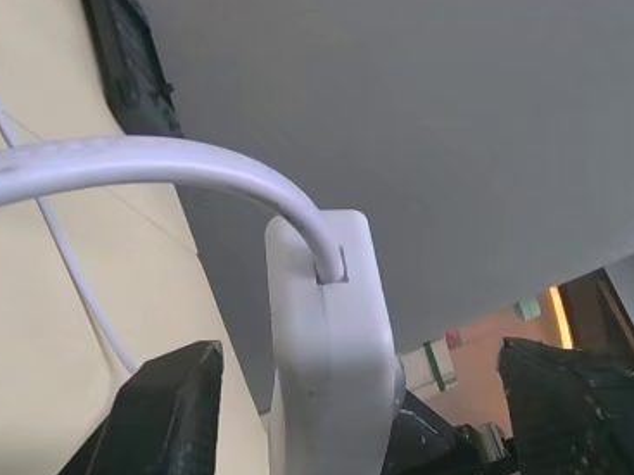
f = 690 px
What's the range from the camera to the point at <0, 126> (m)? 0.349 m
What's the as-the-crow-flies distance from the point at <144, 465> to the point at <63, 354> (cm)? 25.9 cm
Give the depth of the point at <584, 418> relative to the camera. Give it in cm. 7.3 cm
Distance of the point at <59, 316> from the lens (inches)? 12.4 in
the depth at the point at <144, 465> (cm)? 6.5 cm
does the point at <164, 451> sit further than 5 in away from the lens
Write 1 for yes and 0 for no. 0
